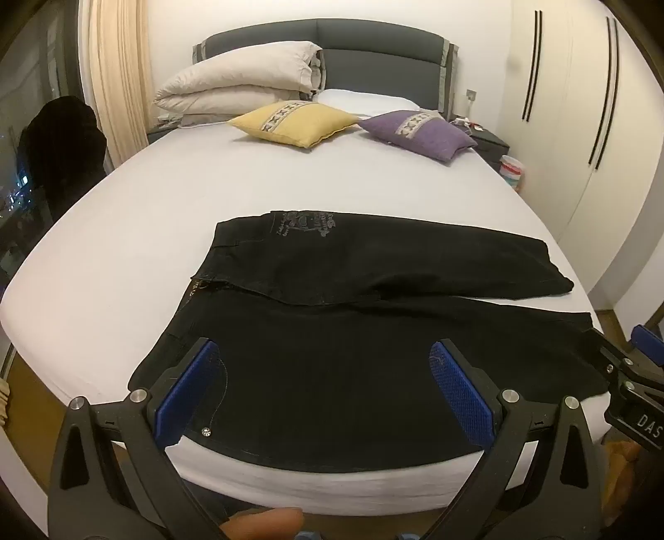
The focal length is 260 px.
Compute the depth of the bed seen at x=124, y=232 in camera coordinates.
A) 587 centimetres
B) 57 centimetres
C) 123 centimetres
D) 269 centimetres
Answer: B) 57 centimetres
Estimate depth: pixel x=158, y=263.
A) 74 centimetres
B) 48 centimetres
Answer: B) 48 centimetres
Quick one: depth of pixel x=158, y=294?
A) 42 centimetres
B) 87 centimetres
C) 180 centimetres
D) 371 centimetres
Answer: A) 42 centimetres
